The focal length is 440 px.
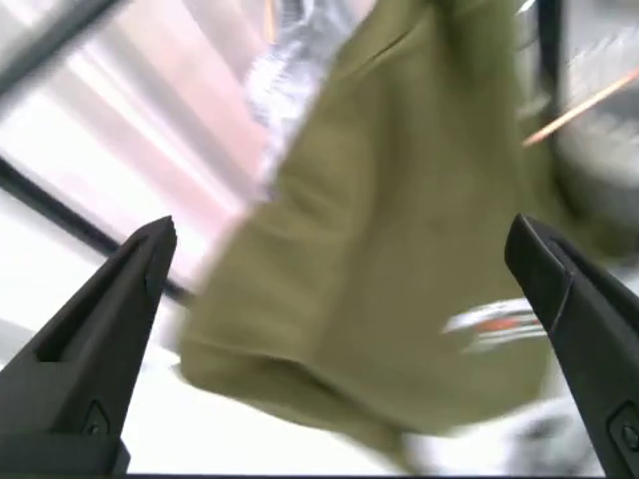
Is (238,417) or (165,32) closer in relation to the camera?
(165,32)

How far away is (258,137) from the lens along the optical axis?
135.4 cm

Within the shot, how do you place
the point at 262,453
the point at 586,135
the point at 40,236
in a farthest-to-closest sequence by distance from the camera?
the point at 262,453 > the point at 40,236 > the point at 586,135

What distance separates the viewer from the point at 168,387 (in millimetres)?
1579

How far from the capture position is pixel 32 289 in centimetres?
116.8

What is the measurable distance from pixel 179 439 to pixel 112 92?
112.4 centimetres

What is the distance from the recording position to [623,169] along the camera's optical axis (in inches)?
36.02

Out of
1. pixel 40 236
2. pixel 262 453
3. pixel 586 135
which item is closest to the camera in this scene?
pixel 586 135

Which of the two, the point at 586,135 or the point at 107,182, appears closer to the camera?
the point at 586,135

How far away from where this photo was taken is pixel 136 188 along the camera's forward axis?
122.0cm

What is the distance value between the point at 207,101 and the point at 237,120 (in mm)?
111

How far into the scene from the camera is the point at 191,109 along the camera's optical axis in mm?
1187

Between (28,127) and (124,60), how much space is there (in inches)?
10.87

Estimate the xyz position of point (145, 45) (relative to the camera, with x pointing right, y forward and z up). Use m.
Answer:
(-0.428, 1.045, 0.478)

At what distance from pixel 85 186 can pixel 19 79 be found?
2.886ft

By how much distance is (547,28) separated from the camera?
712mm

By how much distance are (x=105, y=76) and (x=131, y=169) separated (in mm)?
253

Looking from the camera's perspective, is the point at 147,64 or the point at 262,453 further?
the point at 262,453

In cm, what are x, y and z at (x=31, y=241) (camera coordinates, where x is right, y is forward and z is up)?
(-73.2, 106.5, -0.5)

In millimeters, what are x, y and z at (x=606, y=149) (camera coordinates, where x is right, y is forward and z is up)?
(596, 909, 187)

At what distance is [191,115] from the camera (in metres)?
1.195

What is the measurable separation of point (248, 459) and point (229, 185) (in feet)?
2.794

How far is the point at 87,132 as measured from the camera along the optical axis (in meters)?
1.070
